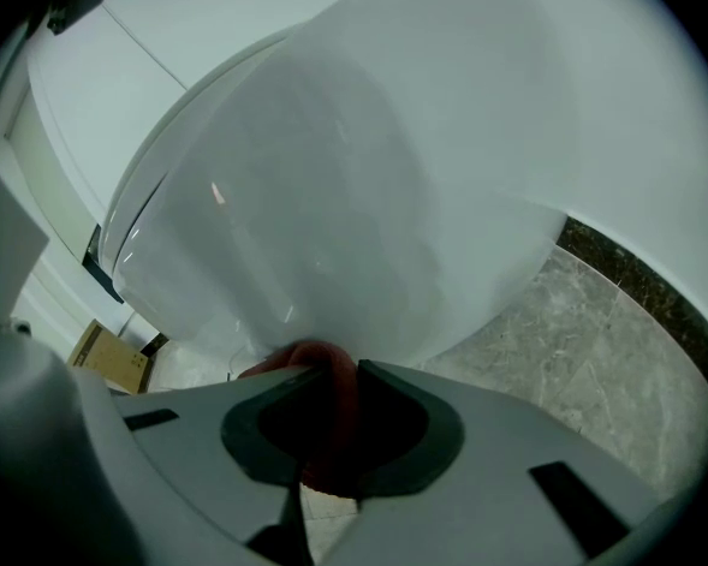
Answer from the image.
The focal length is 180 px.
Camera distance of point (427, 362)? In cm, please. 33.4 centimeters.
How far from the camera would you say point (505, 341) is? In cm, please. 29.0 centimeters.
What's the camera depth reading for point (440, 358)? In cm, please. 32.8 centimeters.
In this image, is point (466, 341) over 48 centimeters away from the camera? No.
